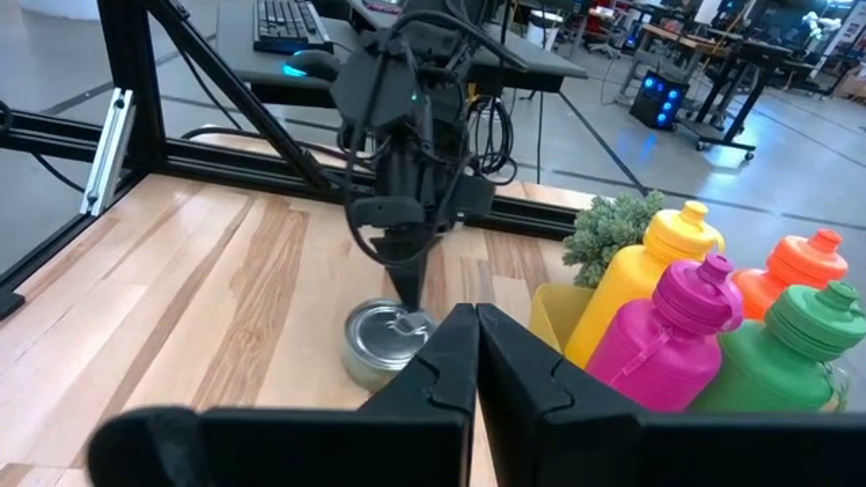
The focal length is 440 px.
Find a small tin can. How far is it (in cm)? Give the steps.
Position in the image: (389, 332)
Opposite edges: (348, 373), (405, 308)
Span in pixels = sqrt((405 - 348)^2 + (373 - 308)^2) = 86 px
Actual span: about 7.8 cm
Depth = focal length * actual span / span in pixels = 440 * 7.8 / 86 = 39.9 cm
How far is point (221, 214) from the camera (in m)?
0.535
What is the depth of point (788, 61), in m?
3.735
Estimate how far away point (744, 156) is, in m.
4.266
